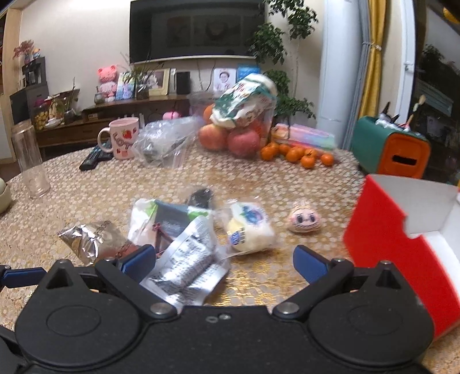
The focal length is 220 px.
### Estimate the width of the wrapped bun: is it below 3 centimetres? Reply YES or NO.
NO

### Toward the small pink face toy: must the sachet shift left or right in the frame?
right

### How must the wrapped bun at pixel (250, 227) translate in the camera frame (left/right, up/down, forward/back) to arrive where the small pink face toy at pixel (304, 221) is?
8.3 centimetres to the right, 0.0 centimetres up, 4.1 centimetres forward

